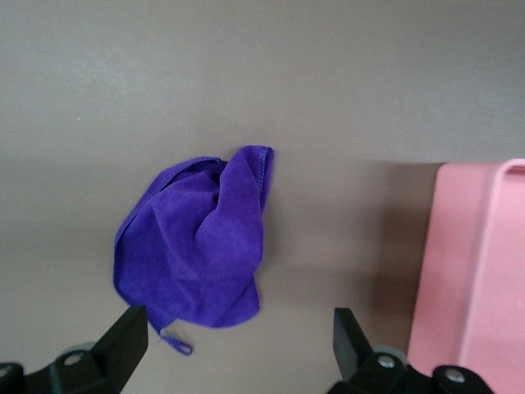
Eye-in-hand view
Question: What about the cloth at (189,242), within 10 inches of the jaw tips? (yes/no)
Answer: yes

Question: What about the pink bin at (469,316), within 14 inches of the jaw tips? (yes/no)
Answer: yes

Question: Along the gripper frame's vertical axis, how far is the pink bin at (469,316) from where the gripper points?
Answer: 1.7 inches down

